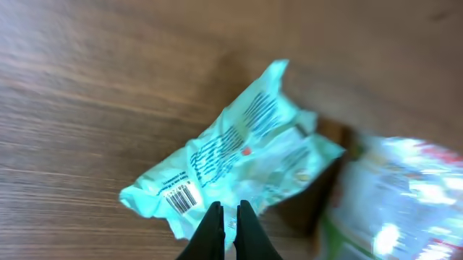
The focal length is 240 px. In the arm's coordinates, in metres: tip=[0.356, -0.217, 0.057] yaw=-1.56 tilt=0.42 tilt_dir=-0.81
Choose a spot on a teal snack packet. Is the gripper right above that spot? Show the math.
Teal snack packet: at (239, 152)
Spot straight below the gripper: (206, 174)
Gap right in the image ~ 0.018 m
Gap up in the image ~ 0.014 m
Image right, in the arm's axes = (cos(yaw), sin(yaw)) = (cos(-1.56), sin(-1.56)) = (0.011, -1.000)
Image up, in the arm's axes = (-sin(yaw), cos(yaw)) = (1.000, 0.011)
Move = gap right * image right + gap up * image up = 0.018 * (0.011, -1.000) + 0.014 * (1.000, 0.011) = (0.014, -0.018) m
Target = tip + move = (0.356, -0.217) + (0.014, -0.018) = (0.370, -0.235) m
Distance to move = sqrt(0.014**2 + (-0.018)**2) = 0.023 m
Lined up (within 0.02 m)? 0.023 >= 0.02, so no
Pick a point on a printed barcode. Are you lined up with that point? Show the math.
Printed barcode: at (182, 198)
Spot straight below the gripper: (206, 174)
Gap right in the image ~ -0.013 m
Gap up in the image ~ -0.015 m
Image right, in the arm's axes = (cos(yaw), sin(yaw)) = (cos(-1.56), sin(-1.56)) = (0.011, -1.000)
Image up, in the arm's axes = (-sin(yaw), cos(yaw)) = (1.000, 0.011)
Move = gap right * image right + gap up * image up = -0.013 * (0.011, -1.000) + (-0.015) * (1.000, 0.011) = (-0.015, 0.013) m
Target = tip + move = (0.356, -0.217) + (-0.015, 0.013) = (0.341, -0.204) m
Distance to move = sqrt((-0.015)**2 + 0.013**2) = 0.01985 m
Lined up (within 0.02 m)? 0.01985 < 0.02, so yes
